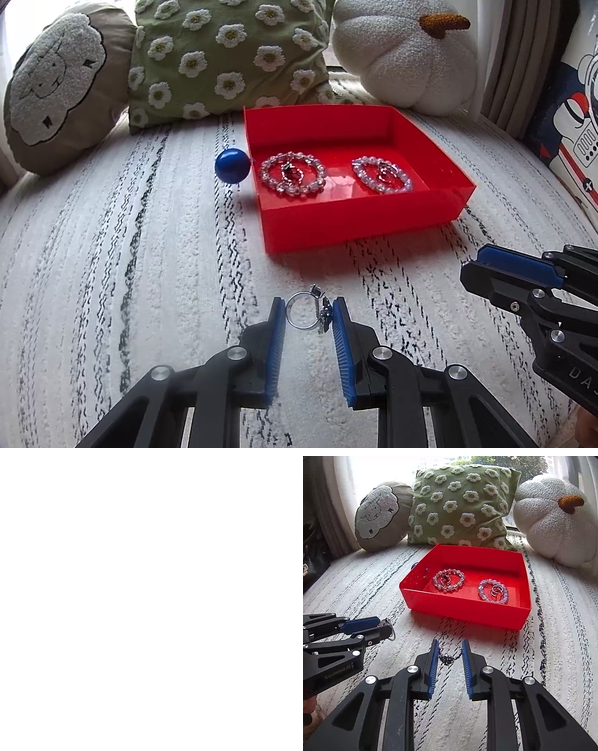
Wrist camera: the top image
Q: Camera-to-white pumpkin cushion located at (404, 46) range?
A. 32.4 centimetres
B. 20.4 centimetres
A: A. 32.4 centimetres
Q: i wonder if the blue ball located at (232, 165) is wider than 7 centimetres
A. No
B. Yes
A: A. No
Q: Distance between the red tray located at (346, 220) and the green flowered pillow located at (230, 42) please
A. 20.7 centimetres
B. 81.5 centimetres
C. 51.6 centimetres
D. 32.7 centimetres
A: D. 32.7 centimetres
